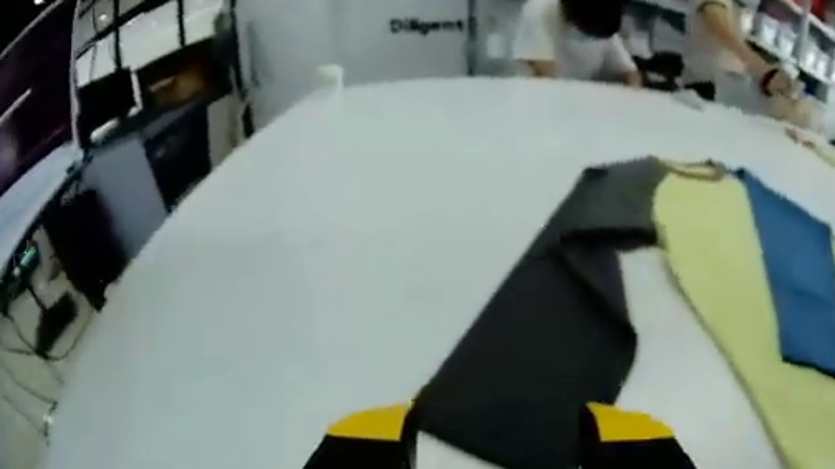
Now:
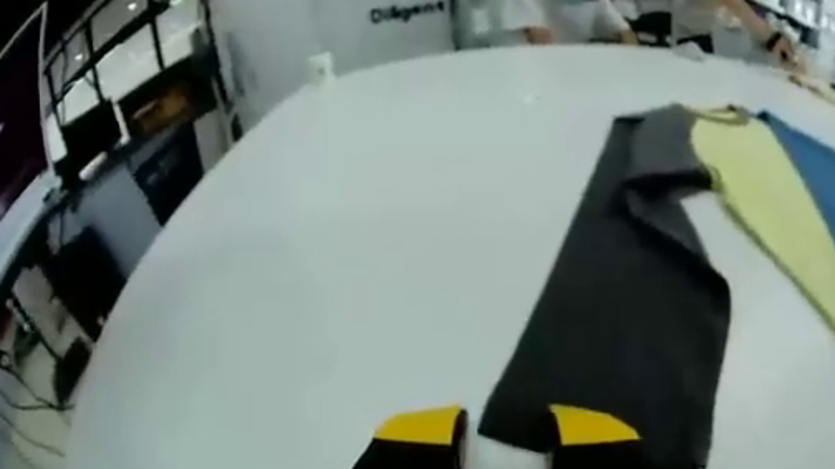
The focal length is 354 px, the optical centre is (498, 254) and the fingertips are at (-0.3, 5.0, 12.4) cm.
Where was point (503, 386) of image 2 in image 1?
[423, 402]
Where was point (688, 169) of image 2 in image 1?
[634, 226]
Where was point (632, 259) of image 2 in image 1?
[556, 305]
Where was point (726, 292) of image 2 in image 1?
[633, 346]
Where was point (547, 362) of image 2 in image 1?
[465, 384]
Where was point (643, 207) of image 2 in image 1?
[579, 258]
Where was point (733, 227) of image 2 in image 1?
[666, 284]
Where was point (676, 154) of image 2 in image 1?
[630, 209]
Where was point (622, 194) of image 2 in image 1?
[563, 244]
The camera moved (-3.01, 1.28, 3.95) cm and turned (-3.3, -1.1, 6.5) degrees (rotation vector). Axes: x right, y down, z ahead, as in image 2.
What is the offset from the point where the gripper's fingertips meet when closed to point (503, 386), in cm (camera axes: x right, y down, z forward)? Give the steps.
In image 1: (423, 402)
Lens distortion: too large to triangulate
Estimated depth ≈ 13.7 cm
Right of the camera ≈ 0.2 cm
Down from the camera ≈ 5.4 cm
From the fingertips = (right, down, depth) - fingertips = (0.2, 5.4, 13.7) - (-0.3, 5.0, 12.4) = (0.5, 0.4, 1.3) cm
Between the fingers? maybe
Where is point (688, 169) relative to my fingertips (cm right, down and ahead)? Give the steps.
In image 1: (634, 226)
Lens distortion: too large to triangulate
Estimated depth ≈ 24.4 cm
Right of the camera ≈ 14.9 cm
Down from the camera ≈ -6.6 cm
From the fingertips = (right, down, depth) - fingertips = (14.9, -6.6, 24.4) - (-0.3, 5.0, 12.4) = (15.2, -11.6, 12.0) cm
Between the fingers? no
